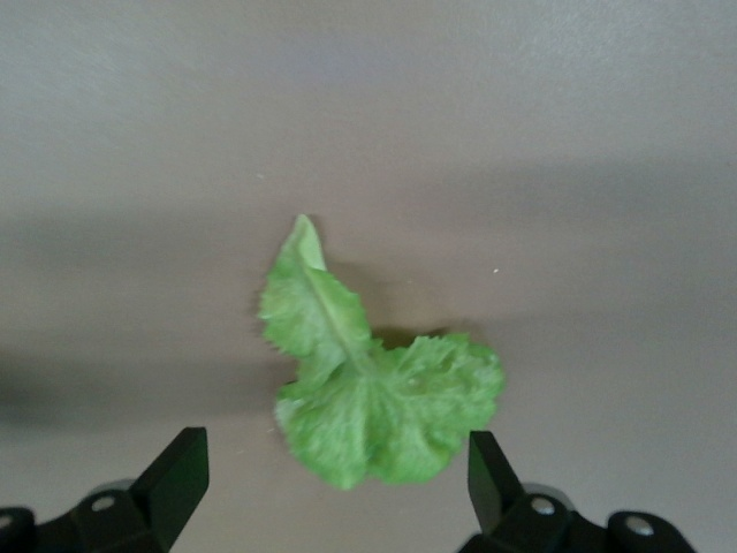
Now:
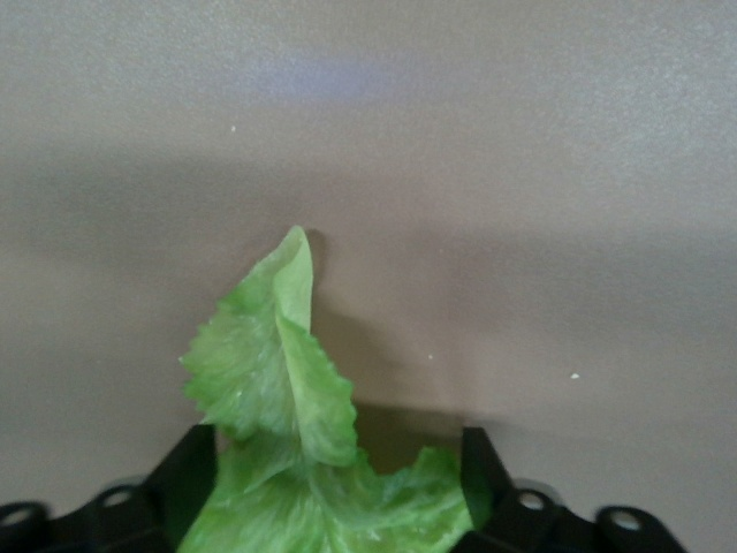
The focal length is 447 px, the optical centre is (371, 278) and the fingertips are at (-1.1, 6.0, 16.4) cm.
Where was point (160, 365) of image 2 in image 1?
[241, 327]
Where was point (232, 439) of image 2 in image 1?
[300, 356]
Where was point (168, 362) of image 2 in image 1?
[246, 323]
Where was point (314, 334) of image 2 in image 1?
[330, 272]
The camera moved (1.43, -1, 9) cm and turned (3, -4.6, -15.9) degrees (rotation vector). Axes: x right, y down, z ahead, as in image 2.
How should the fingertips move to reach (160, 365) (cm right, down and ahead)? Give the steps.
In image 1: (241, 327)
Lens distortion: small
With the camera's turn undone = (241, 327) rotated by (-3, 4.6, 15.9) degrees = (267, 317)
Parallax in x = 267 - 160 = 107 px
Pixels from centre = 267 - 371 = -104 px
Depth = (focal length * move right - pixels from centre * move ahead) / parallax = (447 * 1.43 - (-104) * 9) / 107 = (639.21 - (-936)) / 107 = 1575.21 / 107 = 14.7 cm
Right of the camera = (x - centre x) * depth / focal length = (160 - 371) * 14.7 / 447 = -6.9 cm
Down from the camera = (y - centre y) * depth / focal length = (365 - 278) * 14.7 / 447 = 2.9 cm
Offset = (right, down, depth) - fingertips = (-6.9, 2.9, 14.7) - (-1.1, 6.0, 16.4) = (-5.8, -3.1, -1.7) cm
Would closing now pinch that exact spot? no
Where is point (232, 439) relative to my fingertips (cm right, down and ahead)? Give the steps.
In image 1: (300, 356)
Lens distortion: small
With the camera's turn undone = (300, 356) rotated by (-3, 4.6, 15.9) degrees = (314, 361)
Parallax in x = 314 - 232 = 82 px
Pixels from centre = 314 - 371 = -57 px
Depth = (focal length * move right - pixels from centre * move ahead) / parallax = (447 * 1.43 - (-57) * 9) / 82 = (639.21 - (-513)) / 82 = 1152.21 / 82 = 14.1 cm
Right of the camera = (x - centre x) * depth / focal length = (232 - 371) * 14.1 / 447 = -4.4 cm
Down from the camera = (y - centre y) * depth / focal length = (439 - 278) * 14.1 / 447 = 5.1 cm
Offset = (right, down, depth) - fingertips = (-4.4, 5.1, 14.1) - (-1.1, 6.0, 16.4) = (-3.3, -0.9, -2.3) cm
Would closing now pinch that exact spot? maybe
